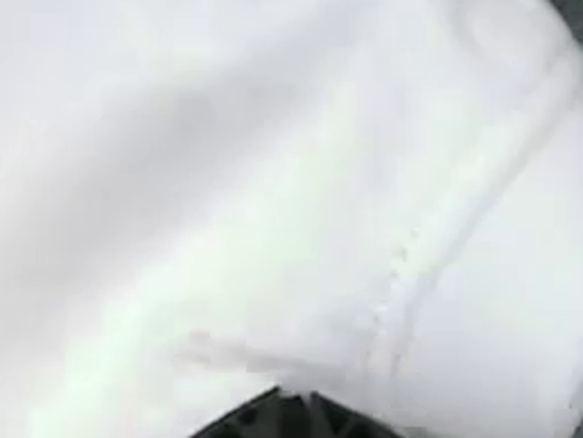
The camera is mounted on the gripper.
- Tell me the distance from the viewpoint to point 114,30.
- 12.4 centimetres.
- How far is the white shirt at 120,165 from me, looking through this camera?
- 12.7 centimetres.
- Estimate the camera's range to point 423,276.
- 12.6 centimetres.
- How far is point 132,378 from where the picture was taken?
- 13.4 centimetres.
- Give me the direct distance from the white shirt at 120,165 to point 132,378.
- 2.8 centimetres.
